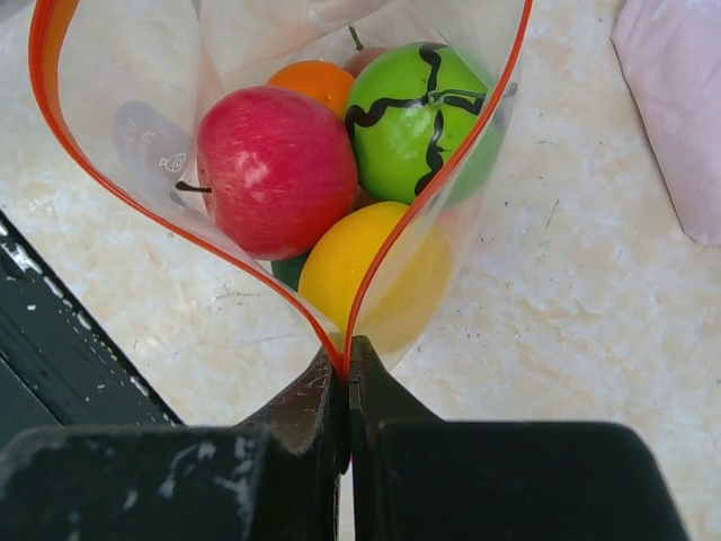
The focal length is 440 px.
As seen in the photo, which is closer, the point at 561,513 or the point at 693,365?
the point at 561,513

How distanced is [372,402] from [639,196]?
1.195 ft

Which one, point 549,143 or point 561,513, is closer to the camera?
point 561,513

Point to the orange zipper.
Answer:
(43, 56)

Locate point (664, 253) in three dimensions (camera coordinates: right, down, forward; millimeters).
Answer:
(250, -17, 359)

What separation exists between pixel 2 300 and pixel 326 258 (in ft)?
0.933

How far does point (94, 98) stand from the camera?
0.326m

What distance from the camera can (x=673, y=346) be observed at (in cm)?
36.2

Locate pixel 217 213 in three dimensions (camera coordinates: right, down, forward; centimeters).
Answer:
(-6.3, -2.7, 19.4)

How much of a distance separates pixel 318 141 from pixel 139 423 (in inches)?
10.63

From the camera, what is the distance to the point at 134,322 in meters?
0.333

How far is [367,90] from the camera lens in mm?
202

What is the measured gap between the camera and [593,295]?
0.357m

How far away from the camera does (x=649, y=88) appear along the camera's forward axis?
0.334m

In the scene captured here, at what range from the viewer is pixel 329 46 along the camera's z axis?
0.336 m

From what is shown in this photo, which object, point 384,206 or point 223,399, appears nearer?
point 384,206

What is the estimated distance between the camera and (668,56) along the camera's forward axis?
320 millimetres

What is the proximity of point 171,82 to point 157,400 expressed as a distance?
9.50 inches
